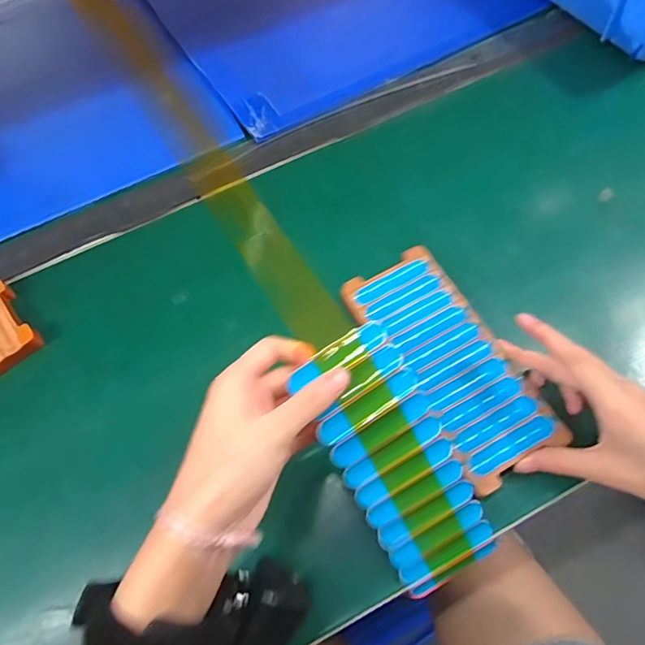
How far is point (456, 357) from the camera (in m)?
0.336
